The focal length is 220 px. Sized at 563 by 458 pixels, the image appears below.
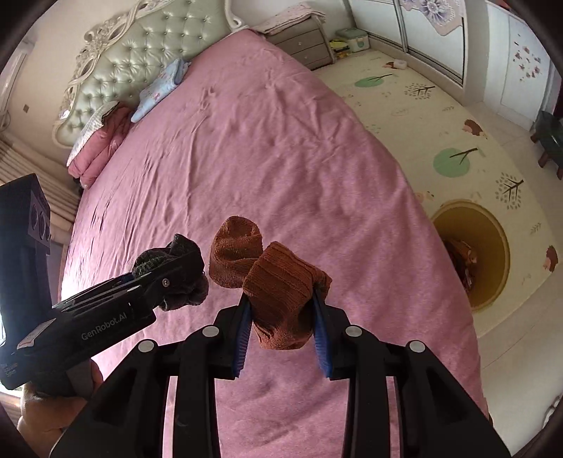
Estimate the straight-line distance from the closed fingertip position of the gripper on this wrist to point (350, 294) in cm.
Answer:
14.1

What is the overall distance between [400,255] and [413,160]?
2.542 ft

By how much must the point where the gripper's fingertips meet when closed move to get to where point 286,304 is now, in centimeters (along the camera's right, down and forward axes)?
(0.2, -0.3, -2.6)

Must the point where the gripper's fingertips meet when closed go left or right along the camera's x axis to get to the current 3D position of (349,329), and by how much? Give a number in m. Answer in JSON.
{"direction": "right", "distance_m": 0.026}

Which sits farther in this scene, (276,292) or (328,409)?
(328,409)

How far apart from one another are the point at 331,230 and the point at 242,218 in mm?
169

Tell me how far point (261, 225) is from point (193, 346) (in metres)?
0.27

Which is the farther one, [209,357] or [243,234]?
[243,234]

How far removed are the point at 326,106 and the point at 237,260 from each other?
400mm

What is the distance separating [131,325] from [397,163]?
364 mm

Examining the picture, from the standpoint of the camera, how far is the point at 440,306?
0.613ft

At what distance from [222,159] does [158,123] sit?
69.3 centimetres

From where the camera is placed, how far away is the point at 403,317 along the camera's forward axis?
203mm

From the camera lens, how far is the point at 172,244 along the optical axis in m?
0.17

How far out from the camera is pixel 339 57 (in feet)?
4.04

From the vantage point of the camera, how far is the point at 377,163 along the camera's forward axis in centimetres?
28.9

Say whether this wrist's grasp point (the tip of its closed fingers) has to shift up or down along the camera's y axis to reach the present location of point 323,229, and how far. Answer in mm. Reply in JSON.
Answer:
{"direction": "up", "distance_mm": 47}

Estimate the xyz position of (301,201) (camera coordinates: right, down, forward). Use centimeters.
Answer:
(3.1, -5.2, 31.5)

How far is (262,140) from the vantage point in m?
0.40

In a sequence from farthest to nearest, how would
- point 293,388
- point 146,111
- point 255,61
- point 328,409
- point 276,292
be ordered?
point 146,111 → point 255,61 → point 293,388 → point 328,409 → point 276,292

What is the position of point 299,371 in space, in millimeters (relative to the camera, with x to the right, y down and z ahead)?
(23, 162, 224)

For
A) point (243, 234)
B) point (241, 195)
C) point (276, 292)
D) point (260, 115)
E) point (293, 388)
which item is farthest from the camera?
point (260, 115)

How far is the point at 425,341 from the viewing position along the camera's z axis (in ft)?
0.59

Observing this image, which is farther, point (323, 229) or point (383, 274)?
point (323, 229)

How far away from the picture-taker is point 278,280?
0.11m

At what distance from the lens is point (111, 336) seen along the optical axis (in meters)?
0.07

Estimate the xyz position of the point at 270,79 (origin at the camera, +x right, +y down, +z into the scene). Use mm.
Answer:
(-29, -446, 496)
